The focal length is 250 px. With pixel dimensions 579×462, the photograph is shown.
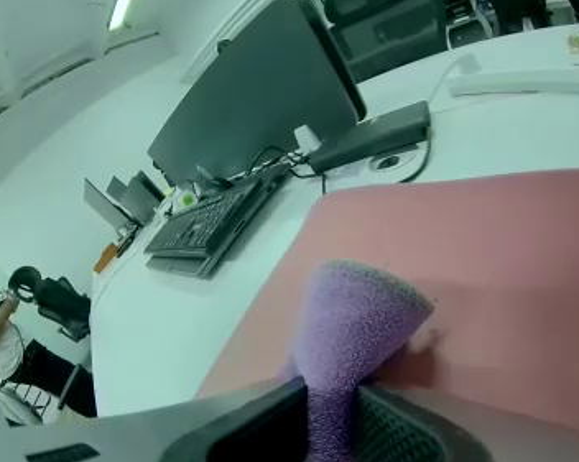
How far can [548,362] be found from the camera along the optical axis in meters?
0.065

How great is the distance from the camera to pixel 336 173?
353mm

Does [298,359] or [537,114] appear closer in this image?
[298,359]

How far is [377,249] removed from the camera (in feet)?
0.613

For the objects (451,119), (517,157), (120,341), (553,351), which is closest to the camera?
(553,351)

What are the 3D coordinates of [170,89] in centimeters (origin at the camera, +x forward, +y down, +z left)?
(392.7, -241.4, 208.7)

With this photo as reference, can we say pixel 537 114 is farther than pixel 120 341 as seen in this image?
No

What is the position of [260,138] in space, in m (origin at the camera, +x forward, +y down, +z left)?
(0.540, -0.202, 0.066)

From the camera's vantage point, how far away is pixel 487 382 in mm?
79

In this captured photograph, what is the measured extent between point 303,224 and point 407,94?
41.5 cm

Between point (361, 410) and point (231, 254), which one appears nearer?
point (361, 410)

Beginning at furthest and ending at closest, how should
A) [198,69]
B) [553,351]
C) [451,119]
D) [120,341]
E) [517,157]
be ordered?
1. [198,69]
2. [120,341]
3. [451,119]
4. [517,157]
5. [553,351]

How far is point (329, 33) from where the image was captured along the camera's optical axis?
1.143 ft

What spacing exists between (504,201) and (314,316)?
16.1 centimetres

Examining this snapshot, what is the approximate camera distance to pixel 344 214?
0.246 meters

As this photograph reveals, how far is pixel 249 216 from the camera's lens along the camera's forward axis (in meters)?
0.389

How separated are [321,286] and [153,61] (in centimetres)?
526.3

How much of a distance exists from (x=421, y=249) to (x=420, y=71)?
67.9cm

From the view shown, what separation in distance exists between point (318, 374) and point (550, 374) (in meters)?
0.105

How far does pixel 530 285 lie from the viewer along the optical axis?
0.306ft

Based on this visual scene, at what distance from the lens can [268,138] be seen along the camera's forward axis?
529mm

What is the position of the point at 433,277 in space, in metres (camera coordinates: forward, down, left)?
(0.138, 0.028, -0.090)

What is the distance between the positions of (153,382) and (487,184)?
0.397m
